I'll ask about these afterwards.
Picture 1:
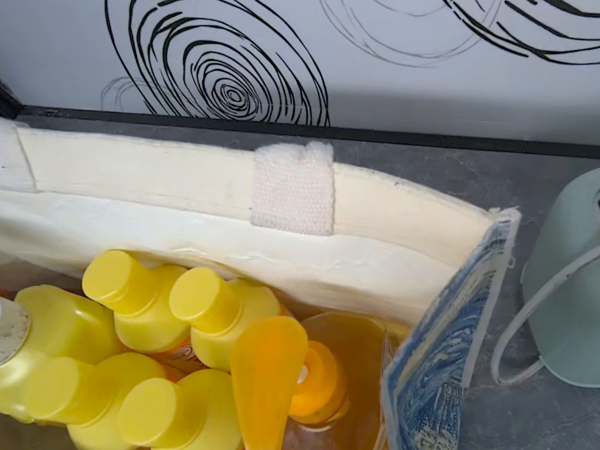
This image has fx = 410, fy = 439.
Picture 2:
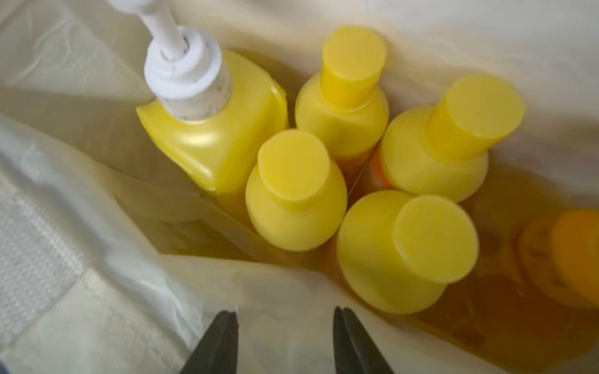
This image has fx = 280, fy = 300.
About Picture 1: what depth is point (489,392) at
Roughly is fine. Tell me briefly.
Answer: The z-distance from the camera to point (489,392) is 14 inches.
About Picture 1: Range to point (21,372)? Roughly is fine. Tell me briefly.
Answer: The distance between the lens and point (21,372) is 10 inches.
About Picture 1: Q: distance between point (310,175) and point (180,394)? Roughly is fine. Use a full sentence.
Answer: The actual distance between point (310,175) and point (180,394) is close to 4 inches.
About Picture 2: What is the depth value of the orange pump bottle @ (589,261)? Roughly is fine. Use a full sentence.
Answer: Measured from the camera, the orange pump bottle @ (589,261) is 4 inches away.
